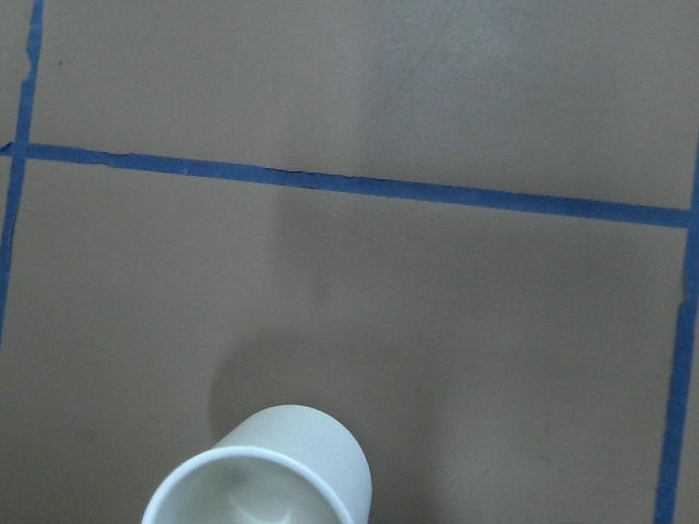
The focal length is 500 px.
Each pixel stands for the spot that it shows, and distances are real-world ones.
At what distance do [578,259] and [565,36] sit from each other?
123 millimetres

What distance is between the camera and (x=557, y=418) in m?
0.27

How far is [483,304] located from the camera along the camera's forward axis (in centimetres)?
28.0

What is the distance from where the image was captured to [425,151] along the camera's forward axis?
287mm

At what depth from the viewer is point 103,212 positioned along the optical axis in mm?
312

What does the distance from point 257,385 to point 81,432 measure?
11.7 centimetres

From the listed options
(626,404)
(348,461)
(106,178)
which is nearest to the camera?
(348,461)

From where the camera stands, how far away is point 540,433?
27.5 centimetres

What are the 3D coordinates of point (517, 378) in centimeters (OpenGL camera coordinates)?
(9.1, -6.5, -27.7)

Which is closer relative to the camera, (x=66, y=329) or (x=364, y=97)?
(x=364, y=97)

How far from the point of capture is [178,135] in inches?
12.07

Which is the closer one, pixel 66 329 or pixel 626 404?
pixel 626 404

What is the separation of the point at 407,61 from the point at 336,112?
0.05 metres

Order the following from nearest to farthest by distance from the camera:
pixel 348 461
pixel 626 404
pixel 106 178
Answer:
pixel 348 461 < pixel 626 404 < pixel 106 178

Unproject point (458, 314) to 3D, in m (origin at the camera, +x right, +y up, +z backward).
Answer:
(0.060, -0.031, -0.282)

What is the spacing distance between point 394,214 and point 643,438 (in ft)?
0.59

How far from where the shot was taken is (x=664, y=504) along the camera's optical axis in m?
0.27

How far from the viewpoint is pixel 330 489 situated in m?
0.20

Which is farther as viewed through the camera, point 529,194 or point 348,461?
point 529,194

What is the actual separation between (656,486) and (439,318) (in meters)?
0.14

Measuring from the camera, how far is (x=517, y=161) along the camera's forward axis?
0.28 metres

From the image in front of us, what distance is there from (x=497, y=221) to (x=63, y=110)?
0.900 feet

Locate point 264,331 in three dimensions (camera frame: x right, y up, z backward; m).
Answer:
(-0.051, -0.042, -0.297)
